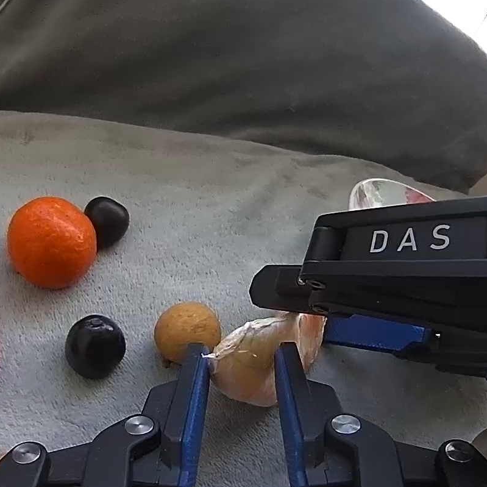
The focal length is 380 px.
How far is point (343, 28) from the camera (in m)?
0.28
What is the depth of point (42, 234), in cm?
13.6
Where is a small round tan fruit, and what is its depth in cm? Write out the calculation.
Pixel: (190, 320)
Opposite edges: (155, 343), (216, 316)
Apparent span = sqrt((216 - 155)**2 + (343 - 316)**2) = 67 px
Actual span ~ 2.6 cm
Depth = focal length * actual span / apparent span = 380 * 2.6 / 67 = 14.7 cm
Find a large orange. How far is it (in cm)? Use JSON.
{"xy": [52, 241], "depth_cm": 13.8}
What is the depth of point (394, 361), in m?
0.20
